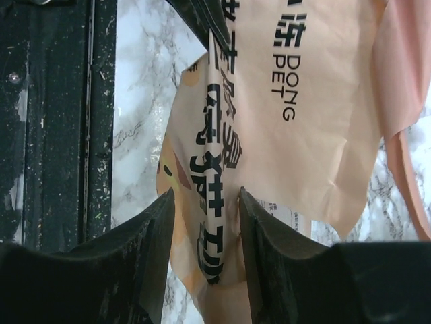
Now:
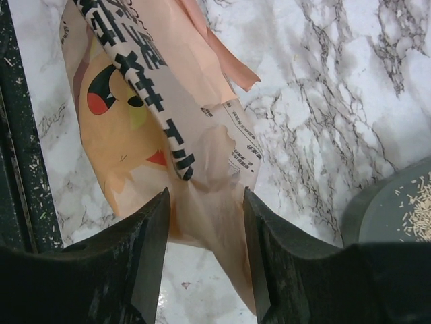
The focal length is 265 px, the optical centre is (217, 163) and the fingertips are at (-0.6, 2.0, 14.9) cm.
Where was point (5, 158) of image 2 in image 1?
[80, 158]
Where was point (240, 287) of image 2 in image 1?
out of view
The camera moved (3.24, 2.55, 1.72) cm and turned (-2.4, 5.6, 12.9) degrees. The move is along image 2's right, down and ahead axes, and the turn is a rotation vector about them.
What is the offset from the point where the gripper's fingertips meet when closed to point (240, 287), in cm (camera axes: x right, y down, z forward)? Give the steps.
In image 1: out of view, so can't triangulate
Depth ≈ 13.1 cm
Right of the camera = (x − centre x) × depth / focal length = (240 − 217) × 13.1 / 265 = 1.1 cm
Down from the camera = (y − centre y) × depth / focal length = (287 − 163) × 13.1 / 265 = 6.1 cm
From the fingertips = (right, down, depth) − fingertips = (1.1, 6.1, 13.1) − (-0.6, 2.0, 14.9) = (1.7, 4.1, -1.8) cm
Between the fingers? maybe
